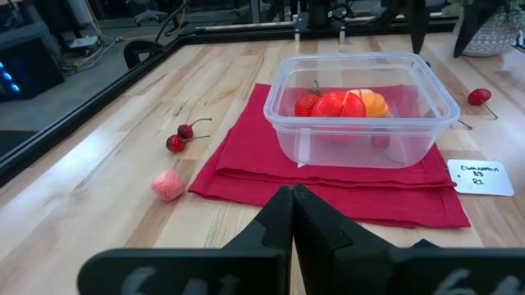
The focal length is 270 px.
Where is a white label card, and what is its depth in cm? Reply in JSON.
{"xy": [480, 176], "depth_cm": 25.8}
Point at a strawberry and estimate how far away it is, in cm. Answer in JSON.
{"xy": [307, 102], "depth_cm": 34.3}
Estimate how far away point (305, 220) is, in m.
0.080
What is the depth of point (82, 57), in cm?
352.7
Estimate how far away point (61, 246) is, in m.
0.241
